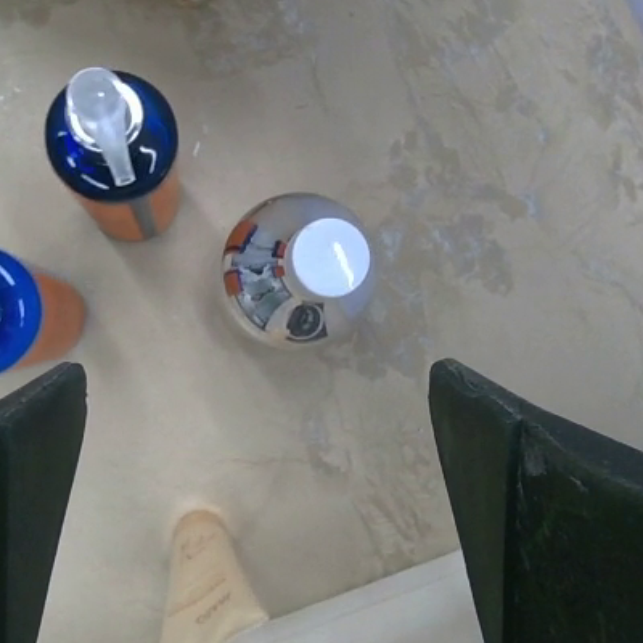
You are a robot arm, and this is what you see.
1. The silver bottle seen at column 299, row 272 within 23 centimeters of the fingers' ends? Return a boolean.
true
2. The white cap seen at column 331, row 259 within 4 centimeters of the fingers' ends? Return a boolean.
false
